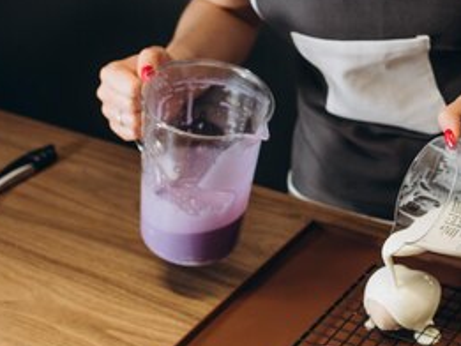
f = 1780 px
Input: Camera-to-plastic measuring pitcher located at (198,157) range (meters)? Digits only.
Output: 1.53
Input: From end to end, how long is the plastic measuring pitcher located at (198,157) (meters)? Digits only.
Output: 0.18
